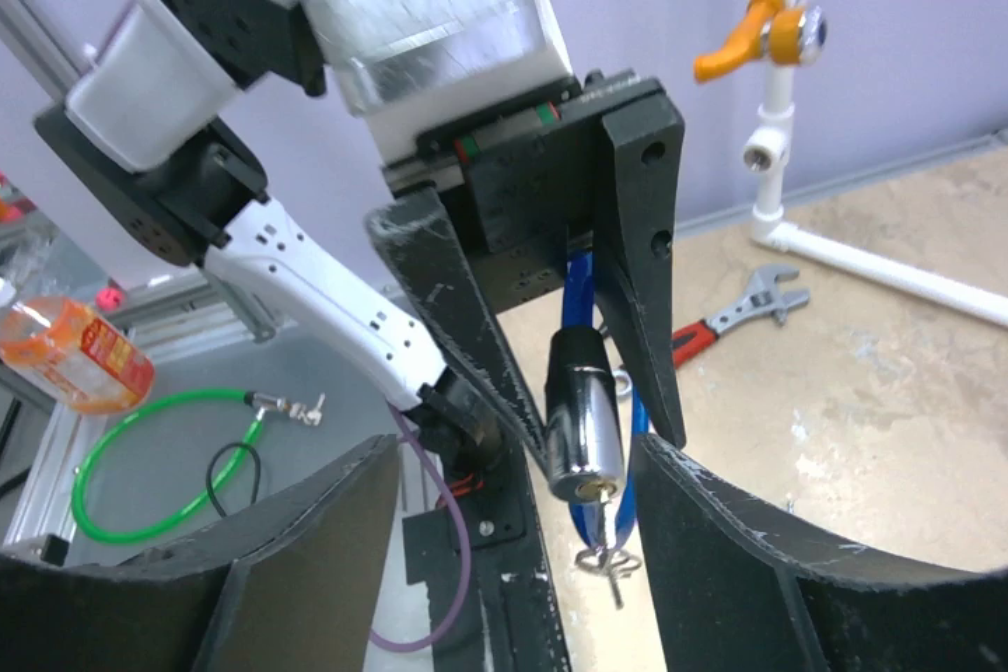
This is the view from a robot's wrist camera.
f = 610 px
Tell me the distance from the viewpoint to the shiny cylinder lock near column 584, row 447.
[1] 18.6 cm
[2] 38.4 cm
1
open gripper how much for the shiny cylinder lock near column 584, row 447?
[1] 1.1 cm
[2] 2.2 cm
[3] 0.6 cm
[4] 4.4 cm
2
Determine the length of the shiny cylinder lock near column 584, row 447.
[1] 10.9 cm
[2] 6.2 cm
2
